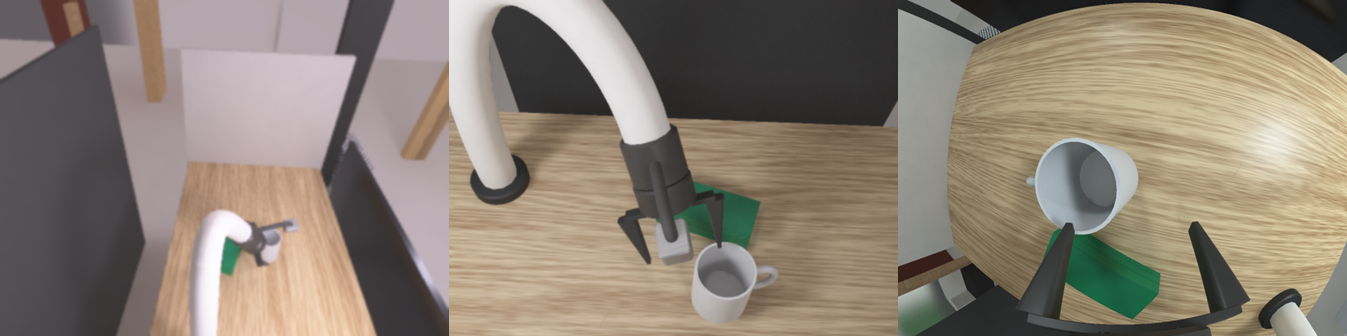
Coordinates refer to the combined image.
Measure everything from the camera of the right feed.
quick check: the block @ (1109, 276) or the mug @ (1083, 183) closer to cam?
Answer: the block
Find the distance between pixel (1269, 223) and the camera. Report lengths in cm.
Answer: 17.4 centimetres
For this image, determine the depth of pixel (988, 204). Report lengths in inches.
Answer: 11.2 inches
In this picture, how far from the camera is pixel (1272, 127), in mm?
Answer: 170 millimetres
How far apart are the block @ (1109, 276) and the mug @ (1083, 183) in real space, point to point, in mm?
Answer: 120 millimetres
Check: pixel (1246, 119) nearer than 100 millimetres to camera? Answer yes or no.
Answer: no
